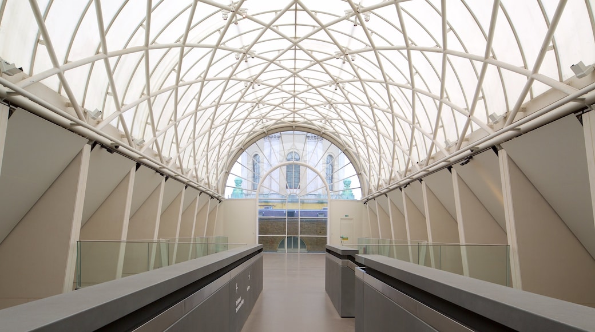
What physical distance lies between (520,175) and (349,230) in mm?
44899

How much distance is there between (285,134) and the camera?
66.5 meters

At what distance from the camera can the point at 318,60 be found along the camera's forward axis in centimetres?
3603

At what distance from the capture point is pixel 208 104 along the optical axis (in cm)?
4441

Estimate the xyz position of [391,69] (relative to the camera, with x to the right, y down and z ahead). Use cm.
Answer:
(843, -863, 3653)

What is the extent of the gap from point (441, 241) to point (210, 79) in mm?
24032

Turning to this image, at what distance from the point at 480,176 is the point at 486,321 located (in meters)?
22.7

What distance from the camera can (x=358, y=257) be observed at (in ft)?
41.6

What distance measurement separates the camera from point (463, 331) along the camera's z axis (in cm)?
425

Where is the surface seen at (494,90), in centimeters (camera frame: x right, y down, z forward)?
(1159, -446, 2398)

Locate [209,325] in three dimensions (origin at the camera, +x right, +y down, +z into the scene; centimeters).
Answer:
(-172, 313, 801)

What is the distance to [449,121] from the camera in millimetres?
31344

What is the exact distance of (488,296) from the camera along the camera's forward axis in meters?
3.92

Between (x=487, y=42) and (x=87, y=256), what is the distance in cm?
1980

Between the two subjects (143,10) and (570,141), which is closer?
(570,141)

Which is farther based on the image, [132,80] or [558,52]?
[132,80]

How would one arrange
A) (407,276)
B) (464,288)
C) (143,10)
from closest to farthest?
1. (464,288)
2. (407,276)
3. (143,10)

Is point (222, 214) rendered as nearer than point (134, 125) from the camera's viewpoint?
No

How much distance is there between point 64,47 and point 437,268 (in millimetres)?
19800

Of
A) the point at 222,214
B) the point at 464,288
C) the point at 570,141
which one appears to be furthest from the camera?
the point at 222,214

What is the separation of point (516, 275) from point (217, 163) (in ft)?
148

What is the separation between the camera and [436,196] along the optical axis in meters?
34.5

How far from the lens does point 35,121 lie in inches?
659
